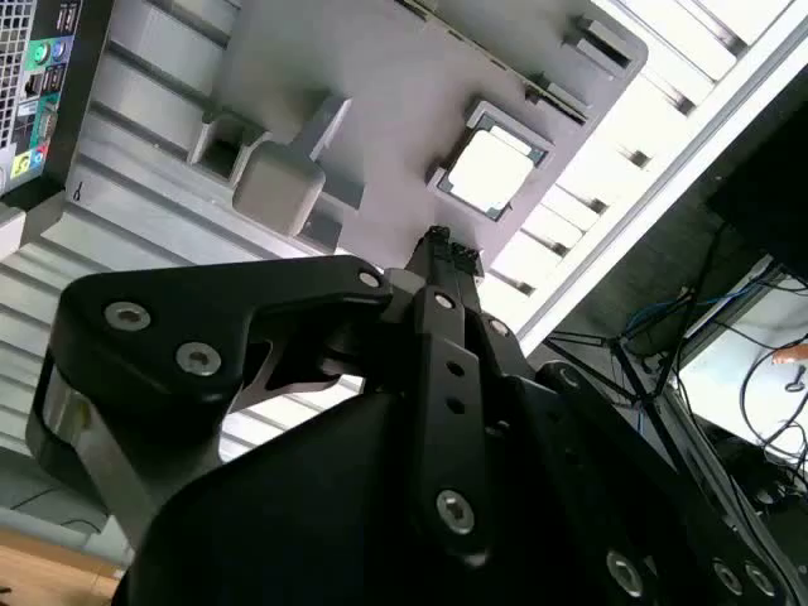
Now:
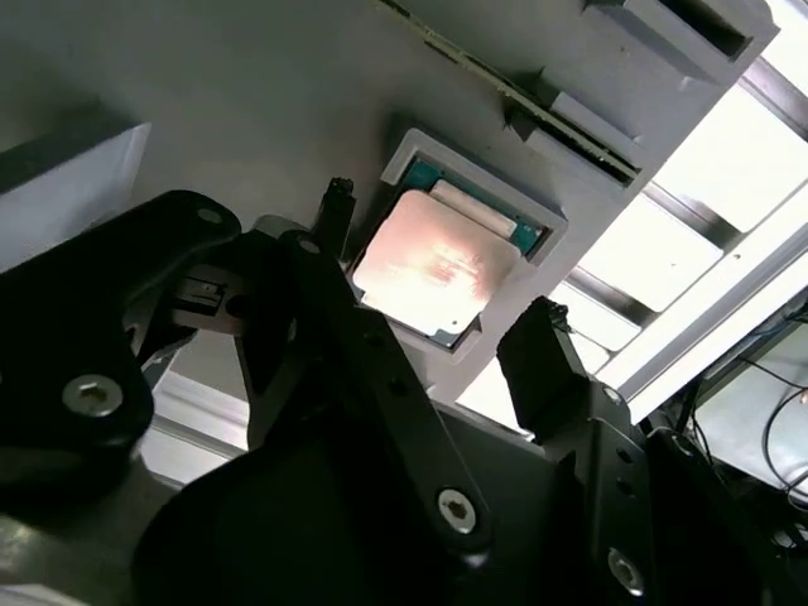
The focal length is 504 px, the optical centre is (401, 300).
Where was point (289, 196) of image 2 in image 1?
[416, 136]
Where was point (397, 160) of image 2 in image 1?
[474, 116]
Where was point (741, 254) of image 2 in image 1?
[649, 169]
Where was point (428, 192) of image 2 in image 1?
[488, 131]
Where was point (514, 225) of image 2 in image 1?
[530, 149]
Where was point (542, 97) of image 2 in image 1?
[543, 85]
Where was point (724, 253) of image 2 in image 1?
[640, 169]
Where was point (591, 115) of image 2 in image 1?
[565, 93]
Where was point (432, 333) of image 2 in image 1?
[486, 211]
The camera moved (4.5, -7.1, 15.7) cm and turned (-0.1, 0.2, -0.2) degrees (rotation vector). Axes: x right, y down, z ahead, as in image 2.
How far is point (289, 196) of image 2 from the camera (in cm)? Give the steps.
Same point in image 1: (416, 136)
Lens distortion: small
With the camera's turn undone = (416, 136) rotated by (0.1, -0.2, 0.2) degrees = (415, 135)
Parallax in x = 415 - 289 = 126 px
Pixels from centre = 415 - 401 = 14 px
Depth = (focal length * move right - pixels from centre * move ahead) / parallax = (504 * 4.5 - 14 * 15.7) / 126 = (2268 - 219.8) / 126 = 2048.2 / 126 = 16.3 cm
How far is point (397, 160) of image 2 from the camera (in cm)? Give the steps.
Same point in image 1: (474, 116)
Lens distortion: small
With the camera's turn undone = (474, 116) rotated by (0.1, -0.2, 0.2) degrees = (473, 115)
Parallax in x = 473 - 397 = 76 px
Pixels from centre = 473 - 401 = 72 px
Depth = (focal length * move right - pixels from centre * move ahead) / parallax = (504 * 4.5 - 72 * 15.7) / 76 = (2268 - 1130.4) / 76 = 1137.6 / 76 = 15.0 cm
